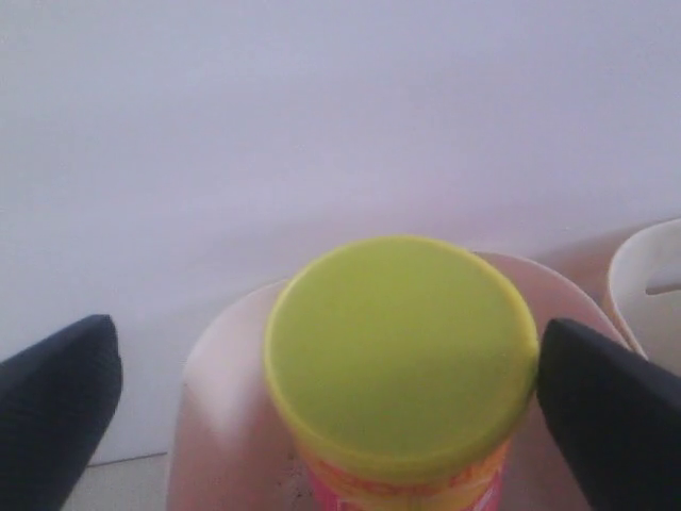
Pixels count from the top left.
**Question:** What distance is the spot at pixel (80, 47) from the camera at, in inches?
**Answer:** 6.9 in.

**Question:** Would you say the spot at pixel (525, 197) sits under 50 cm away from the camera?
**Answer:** Yes.

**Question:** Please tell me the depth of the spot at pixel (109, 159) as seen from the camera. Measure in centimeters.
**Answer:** 20.4 cm.

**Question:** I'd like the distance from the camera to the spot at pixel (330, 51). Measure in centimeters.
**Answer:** 18.8 cm.

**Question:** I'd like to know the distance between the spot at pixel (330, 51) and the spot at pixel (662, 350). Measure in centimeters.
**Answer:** 27.8 cm.

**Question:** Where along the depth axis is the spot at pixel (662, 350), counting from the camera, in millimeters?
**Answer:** 324 mm.

